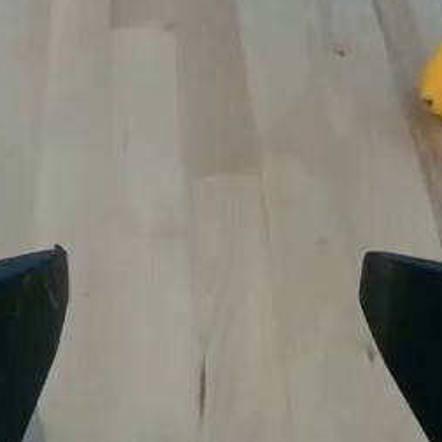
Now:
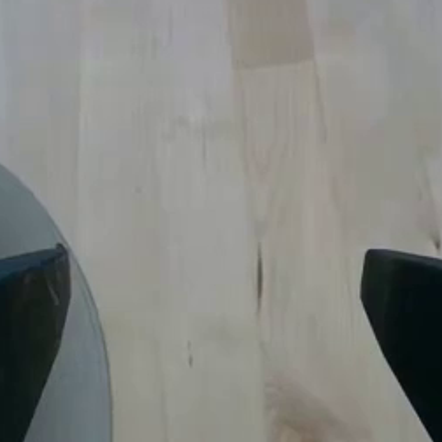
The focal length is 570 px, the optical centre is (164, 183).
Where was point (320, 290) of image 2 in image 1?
[261, 402]
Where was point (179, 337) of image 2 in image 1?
out of view
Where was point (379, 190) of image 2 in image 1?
[318, 303]
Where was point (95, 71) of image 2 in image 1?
[52, 175]
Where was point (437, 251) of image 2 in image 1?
[372, 365]
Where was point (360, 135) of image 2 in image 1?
[301, 249]
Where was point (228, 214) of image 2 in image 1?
[175, 323]
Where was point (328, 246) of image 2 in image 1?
[270, 358]
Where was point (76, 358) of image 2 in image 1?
out of view
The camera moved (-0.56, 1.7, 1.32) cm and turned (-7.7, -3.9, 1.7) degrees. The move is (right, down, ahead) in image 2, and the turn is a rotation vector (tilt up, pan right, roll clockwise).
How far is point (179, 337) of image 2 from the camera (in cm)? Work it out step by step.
Match in image 1: out of view, so can't triangulate
Depth: about 28.4 cm
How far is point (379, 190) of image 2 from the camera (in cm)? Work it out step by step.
Match in image 1: (318, 303)
Lens distortion: small
With the camera's turn undone = (318, 303) rotated by (7.7, 3.9, -1.7) degrees = (360, 221)
Shift in y = 221 - 190 = 31 px
Pixels from centre = 221 - 183 = 38 px
Depth = (focal length * move down - pixels from centre * move ahead) / shift = (570 * 1.7 - 38 * 1.32) / 31 = (969 - 50.16) / 31 = 918.84 / 31 = 29.6 cm
